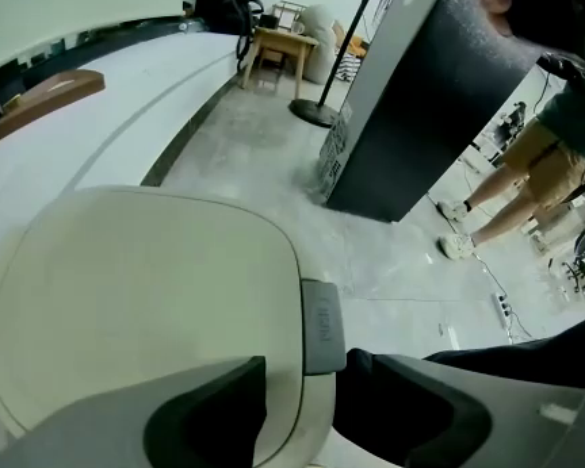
Q1. Tell me the distance from the viewpoint to the point at (252, 249). Answer in cm.
A1. 13.7

Q2. In this picture, how far from the camera is the dark upright panel at (408, 95), in cm?
A2. 45.2

Q3. I need to know if the point at (469, 208) is closer than 200 centimetres to the camera. Reply YES or NO.
A3. YES

